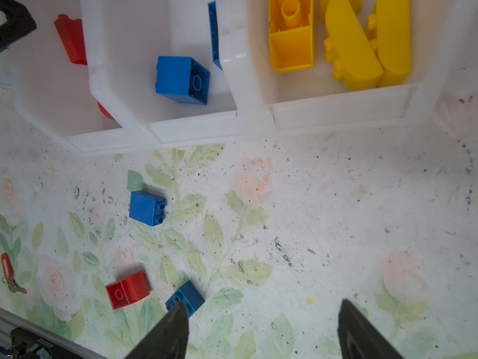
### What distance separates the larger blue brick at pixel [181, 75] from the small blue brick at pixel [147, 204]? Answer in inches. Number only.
5.7

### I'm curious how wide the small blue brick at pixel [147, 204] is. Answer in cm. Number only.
4.5

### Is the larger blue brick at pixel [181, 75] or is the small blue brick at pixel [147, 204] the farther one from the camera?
small blue brick

